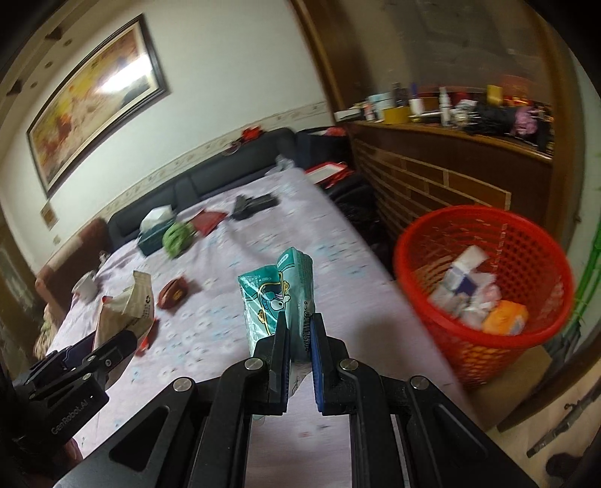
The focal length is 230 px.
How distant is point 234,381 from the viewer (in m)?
0.066

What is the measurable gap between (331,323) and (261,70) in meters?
1.876

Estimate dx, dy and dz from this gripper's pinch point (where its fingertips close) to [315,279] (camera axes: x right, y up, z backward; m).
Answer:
(0.022, 0.013, -0.148)

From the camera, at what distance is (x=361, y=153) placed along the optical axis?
1.066 metres

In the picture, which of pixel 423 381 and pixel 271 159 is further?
pixel 271 159

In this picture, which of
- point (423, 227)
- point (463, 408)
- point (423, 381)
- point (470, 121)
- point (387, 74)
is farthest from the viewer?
point (387, 74)

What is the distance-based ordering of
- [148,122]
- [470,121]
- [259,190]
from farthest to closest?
1. [148,122]
2. [259,190]
3. [470,121]

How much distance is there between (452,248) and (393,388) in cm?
26.6

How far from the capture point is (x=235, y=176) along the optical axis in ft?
4.876

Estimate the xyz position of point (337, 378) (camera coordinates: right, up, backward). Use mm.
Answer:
(14, -42, -72)

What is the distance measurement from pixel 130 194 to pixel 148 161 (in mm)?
360

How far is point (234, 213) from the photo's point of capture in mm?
524

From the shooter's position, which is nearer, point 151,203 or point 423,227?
point 423,227

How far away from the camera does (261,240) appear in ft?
1.346

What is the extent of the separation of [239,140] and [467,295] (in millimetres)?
1701

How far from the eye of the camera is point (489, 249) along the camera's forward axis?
231 mm

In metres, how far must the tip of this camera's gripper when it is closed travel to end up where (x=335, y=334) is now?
0.093

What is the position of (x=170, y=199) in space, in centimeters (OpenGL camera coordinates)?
(-93.3, 44.5, -149.4)

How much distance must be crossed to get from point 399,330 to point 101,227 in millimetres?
2357

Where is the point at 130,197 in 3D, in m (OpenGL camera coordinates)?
(-1.490, 0.560, -1.634)

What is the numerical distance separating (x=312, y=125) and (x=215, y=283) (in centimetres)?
165.8

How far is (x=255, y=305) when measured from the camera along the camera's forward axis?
13.3cm

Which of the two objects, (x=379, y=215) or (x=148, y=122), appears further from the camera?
(x=148, y=122)

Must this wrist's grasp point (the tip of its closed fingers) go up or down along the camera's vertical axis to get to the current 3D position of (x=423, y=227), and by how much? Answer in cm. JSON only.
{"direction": "up", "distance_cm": 7.4}

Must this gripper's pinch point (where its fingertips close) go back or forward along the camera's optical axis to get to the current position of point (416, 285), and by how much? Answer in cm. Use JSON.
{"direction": "forward", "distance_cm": 4.2}

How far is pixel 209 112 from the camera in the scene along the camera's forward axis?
142.6cm

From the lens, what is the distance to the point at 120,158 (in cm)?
144.3
